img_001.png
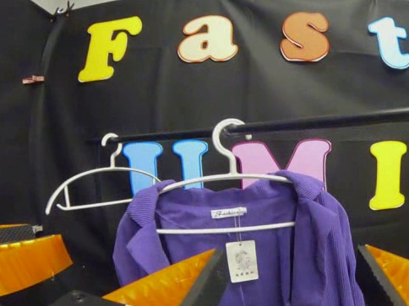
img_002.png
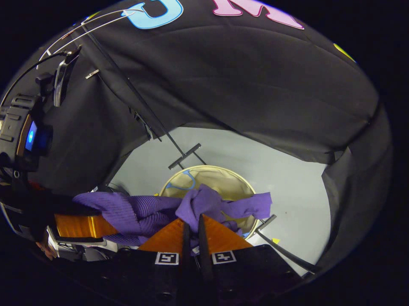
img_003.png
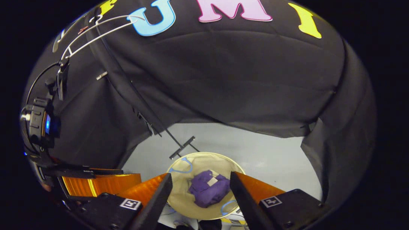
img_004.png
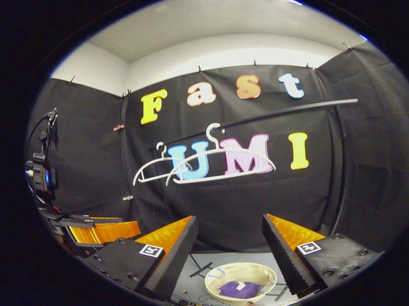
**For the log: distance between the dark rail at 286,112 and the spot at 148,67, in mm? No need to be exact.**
~1887 mm

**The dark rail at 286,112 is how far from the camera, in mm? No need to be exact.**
~226 mm

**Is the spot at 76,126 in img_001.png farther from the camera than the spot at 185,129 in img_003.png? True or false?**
False

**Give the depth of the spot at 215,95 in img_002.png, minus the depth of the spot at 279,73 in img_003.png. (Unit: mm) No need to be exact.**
188 mm

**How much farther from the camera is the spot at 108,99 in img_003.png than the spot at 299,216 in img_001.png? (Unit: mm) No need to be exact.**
418 mm

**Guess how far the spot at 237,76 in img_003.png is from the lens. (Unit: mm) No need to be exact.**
~633 mm

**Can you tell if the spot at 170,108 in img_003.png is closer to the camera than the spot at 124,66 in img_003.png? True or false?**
False

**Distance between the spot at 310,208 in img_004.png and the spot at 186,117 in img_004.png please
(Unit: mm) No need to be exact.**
~1298 mm

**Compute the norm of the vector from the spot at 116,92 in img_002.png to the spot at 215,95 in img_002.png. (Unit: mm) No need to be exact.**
~704 mm

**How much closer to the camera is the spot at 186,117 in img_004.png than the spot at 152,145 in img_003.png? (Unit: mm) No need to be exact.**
161 mm

